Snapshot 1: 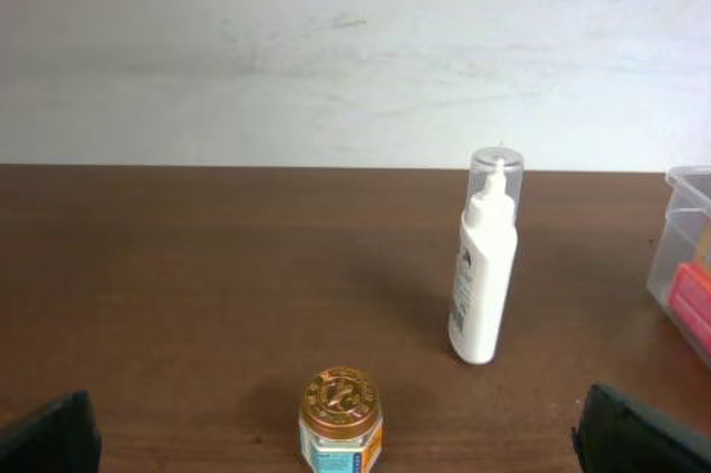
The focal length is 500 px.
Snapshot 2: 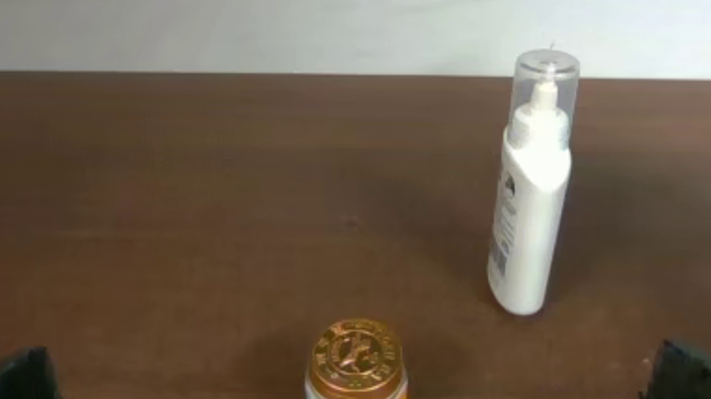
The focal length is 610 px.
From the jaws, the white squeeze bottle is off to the right as seen in the photo.
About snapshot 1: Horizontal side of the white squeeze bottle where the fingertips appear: left
